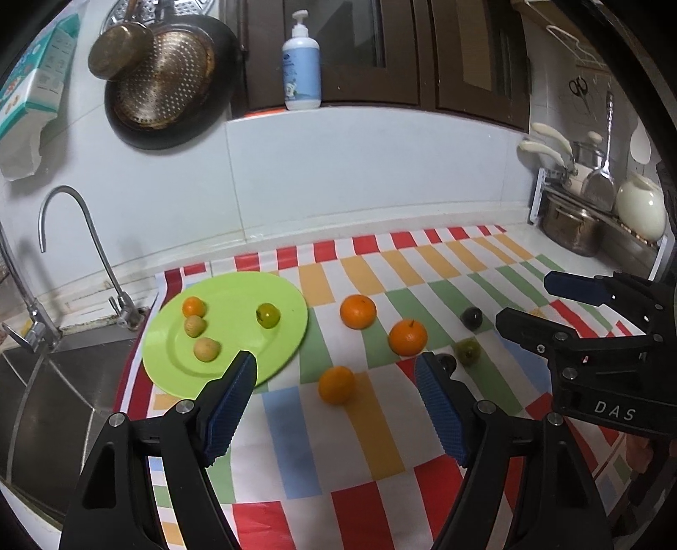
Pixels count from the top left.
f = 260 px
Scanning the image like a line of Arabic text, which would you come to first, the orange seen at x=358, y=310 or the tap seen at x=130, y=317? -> the orange
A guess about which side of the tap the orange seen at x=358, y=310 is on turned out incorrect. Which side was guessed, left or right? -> left
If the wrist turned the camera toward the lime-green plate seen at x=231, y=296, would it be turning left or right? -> left
